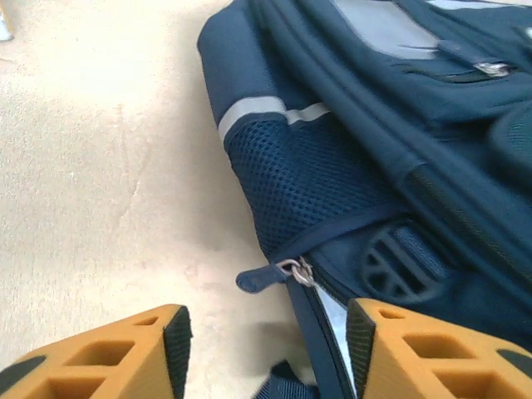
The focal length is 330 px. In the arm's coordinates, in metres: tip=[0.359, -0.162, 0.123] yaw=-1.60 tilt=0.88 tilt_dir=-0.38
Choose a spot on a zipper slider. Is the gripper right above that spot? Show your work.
Zipper slider: at (255, 280)
Where the gripper would land: (193, 316)
Gap right in the picture: about 0.020 m
Gap up in the picture: about 0.017 m
Picture right, in the arm's axes = (cos(yaw), sin(yaw)) = (cos(-1.60), sin(-1.60)) = (-0.029, -1.000)
Picture up, in the arm's axes = (-sin(yaw), cos(yaw)) = (1.000, -0.029)
Move = gap right * picture right + gap up * picture up = 0.020 * (-0.029, -1.000) + 0.017 * (1.000, -0.029) = (0.016, -0.020) m
Target = tip + move = (0.359, -0.162) + (0.016, -0.020) = (0.375, -0.182) m
Length of the move = sqrt(0.016^2 + (-0.020)^2) = 0.026 m
Lined up (within 0.02 m)? 0.026 >= 0.02, so no
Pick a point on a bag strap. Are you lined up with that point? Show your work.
Bag strap: at (283, 384)
Where the gripper would land: (193, 316)
Gap right in the picture: about 0.056 m
Gap up in the picture: about -0.038 m
Picture right, in the arm's axes = (cos(yaw), sin(yaw)) = (cos(-1.60), sin(-1.60)) = (-0.029, -1.000)
Picture up, in the arm's axes = (-sin(yaw), cos(yaw)) = (1.000, -0.029)
Move = gap right * picture right + gap up * picture up = 0.056 * (-0.029, -1.000) + (-0.038) * (1.000, -0.029) = (-0.040, -0.055) m
Target = tip + move = (0.359, -0.162) + (-0.040, -0.055) = (0.319, -0.217) m
Length of the move = sqrt((-0.040)^2 + (-0.055)^2) = 0.068 m
Lined up (within 0.02 m)? 0.068 >= 0.02, so no
